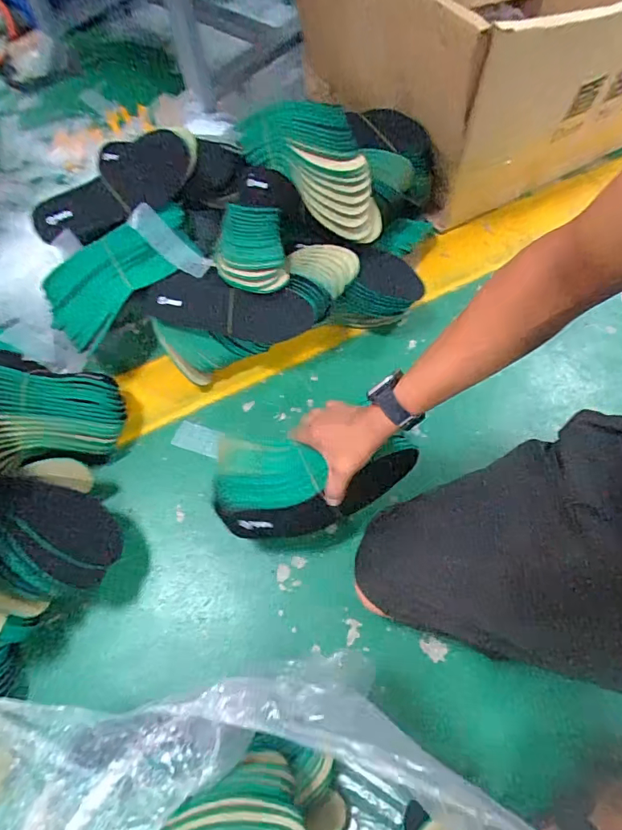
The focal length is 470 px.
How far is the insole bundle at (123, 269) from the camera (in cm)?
77.8
